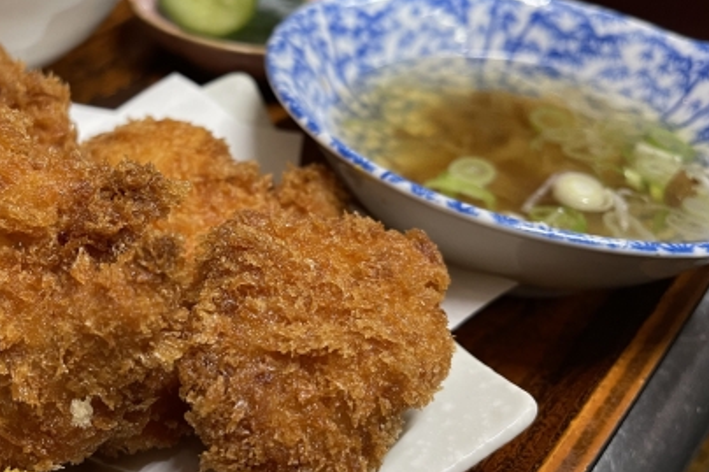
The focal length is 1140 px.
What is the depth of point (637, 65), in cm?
35.7
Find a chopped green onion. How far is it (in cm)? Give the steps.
Position in the image: (462, 190)
Edge pixels: (430, 179), (495, 200)
Apparent size = √((495 - 430)² + (200 - 179)²) = 68 px
Physical size ≈ 1.9 cm
Distance = focal length · physical size / apparent size = 1140 · 1.9 / 68 = 31.9 cm
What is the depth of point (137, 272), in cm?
23.1
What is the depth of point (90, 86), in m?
0.37
